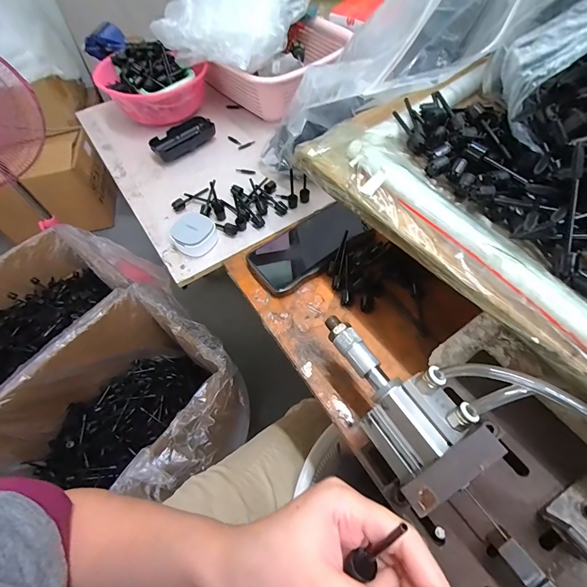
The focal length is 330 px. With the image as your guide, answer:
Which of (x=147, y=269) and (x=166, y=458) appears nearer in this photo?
(x=166, y=458)

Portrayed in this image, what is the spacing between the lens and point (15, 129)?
709 mm

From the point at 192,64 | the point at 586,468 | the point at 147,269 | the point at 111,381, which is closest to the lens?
the point at 586,468

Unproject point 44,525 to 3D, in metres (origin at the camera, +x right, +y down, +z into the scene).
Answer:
(-0.169, 0.158, 0.225)

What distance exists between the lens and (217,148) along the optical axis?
0.572 m

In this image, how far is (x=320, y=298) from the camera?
402 millimetres

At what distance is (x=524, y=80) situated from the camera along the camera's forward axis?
0.236 m

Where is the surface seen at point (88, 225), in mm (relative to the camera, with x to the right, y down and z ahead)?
(-891, -296, 1439)

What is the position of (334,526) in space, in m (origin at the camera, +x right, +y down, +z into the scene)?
(0.022, 0.123, 0.174)

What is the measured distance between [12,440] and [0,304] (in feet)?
1.196

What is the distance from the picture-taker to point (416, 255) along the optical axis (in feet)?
0.883

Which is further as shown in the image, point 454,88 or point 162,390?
point 162,390

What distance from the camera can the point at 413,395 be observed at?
0.248 meters

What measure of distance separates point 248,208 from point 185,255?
0.114m

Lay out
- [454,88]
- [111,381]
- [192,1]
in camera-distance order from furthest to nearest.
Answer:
[111,381] → [192,1] → [454,88]

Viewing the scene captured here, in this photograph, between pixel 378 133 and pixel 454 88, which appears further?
pixel 454 88

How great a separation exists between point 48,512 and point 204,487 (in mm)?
244

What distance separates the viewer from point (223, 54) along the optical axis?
49.5 centimetres

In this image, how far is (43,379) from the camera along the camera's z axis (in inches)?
26.36

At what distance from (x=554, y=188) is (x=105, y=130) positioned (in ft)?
2.229

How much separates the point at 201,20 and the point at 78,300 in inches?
27.92

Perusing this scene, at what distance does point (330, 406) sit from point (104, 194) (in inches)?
57.25

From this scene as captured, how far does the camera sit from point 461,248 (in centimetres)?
25.1
